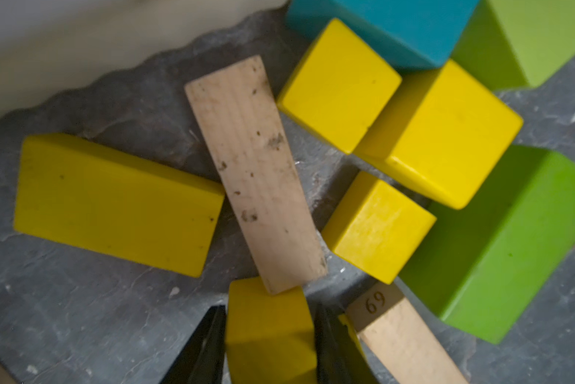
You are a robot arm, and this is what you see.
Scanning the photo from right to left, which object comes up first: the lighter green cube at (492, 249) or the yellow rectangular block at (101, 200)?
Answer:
The lighter green cube
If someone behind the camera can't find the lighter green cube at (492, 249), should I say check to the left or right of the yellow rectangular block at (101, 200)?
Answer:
Right
